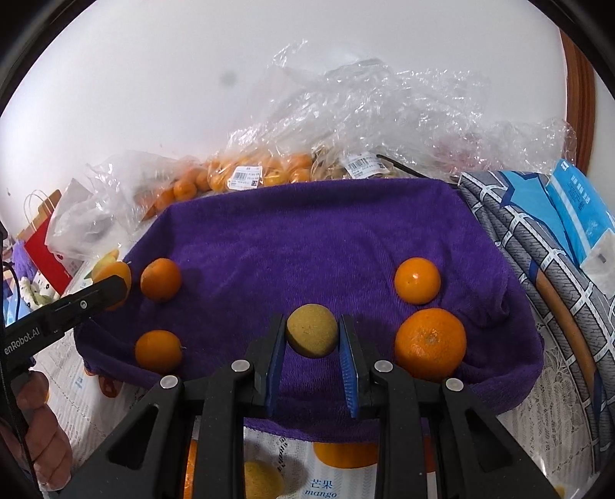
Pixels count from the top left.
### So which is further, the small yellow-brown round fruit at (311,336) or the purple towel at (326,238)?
the purple towel

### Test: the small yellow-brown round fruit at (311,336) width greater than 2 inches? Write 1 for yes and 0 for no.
0

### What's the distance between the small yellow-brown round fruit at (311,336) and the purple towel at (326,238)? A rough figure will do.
13 centimeters

